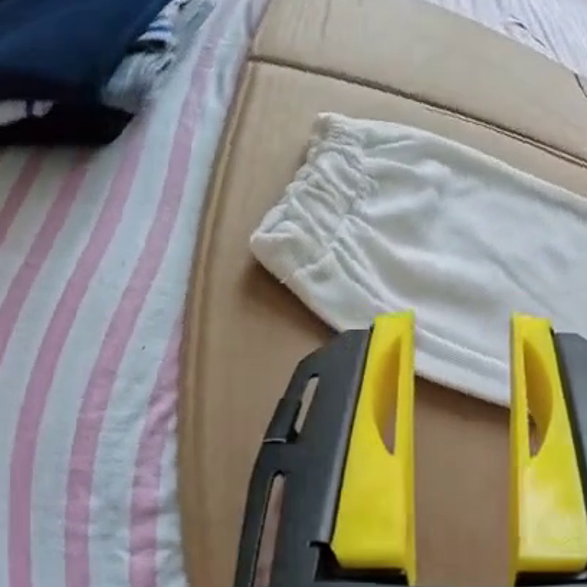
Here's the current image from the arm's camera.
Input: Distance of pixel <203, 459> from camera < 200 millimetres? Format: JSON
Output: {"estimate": false}
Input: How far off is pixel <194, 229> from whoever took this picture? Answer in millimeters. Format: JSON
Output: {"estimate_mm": 387}
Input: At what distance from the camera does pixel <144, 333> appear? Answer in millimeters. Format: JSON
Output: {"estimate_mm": 339}
